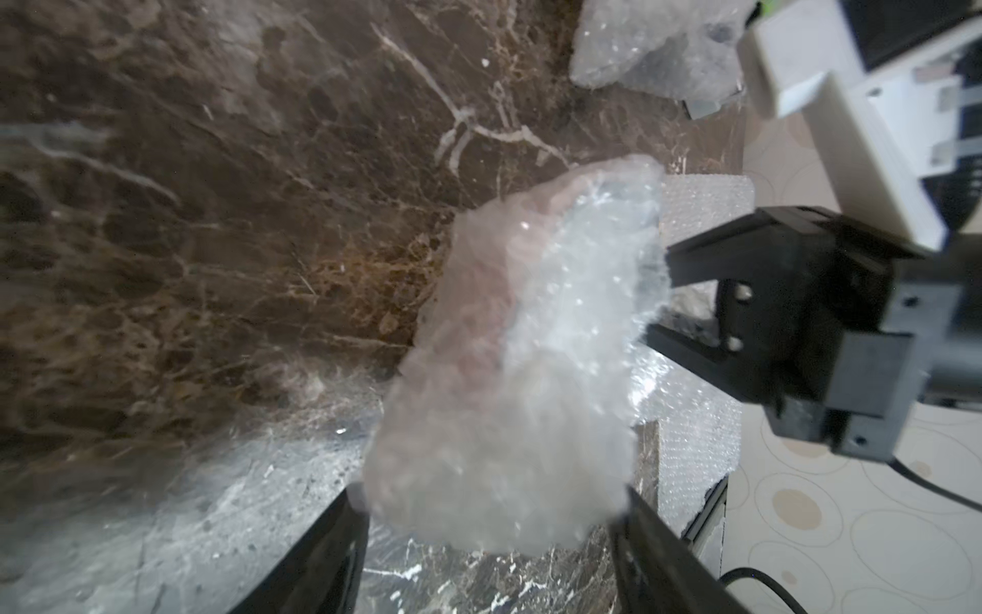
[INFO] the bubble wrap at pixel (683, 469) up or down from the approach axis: down
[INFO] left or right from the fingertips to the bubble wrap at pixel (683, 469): right
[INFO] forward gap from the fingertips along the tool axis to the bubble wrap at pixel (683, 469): 8.8 inches
